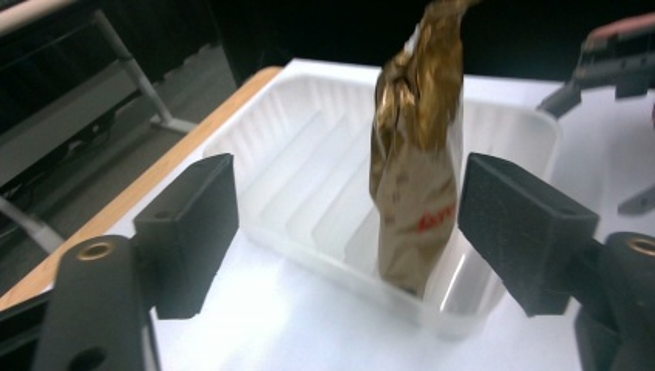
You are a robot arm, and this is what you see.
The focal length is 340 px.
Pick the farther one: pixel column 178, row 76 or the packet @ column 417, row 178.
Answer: pixel column 178, row 76
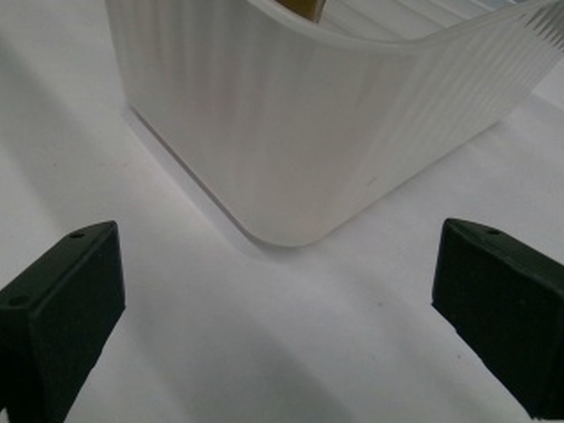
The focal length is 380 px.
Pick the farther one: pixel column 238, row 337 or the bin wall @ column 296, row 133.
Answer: pixel column 238, row 337
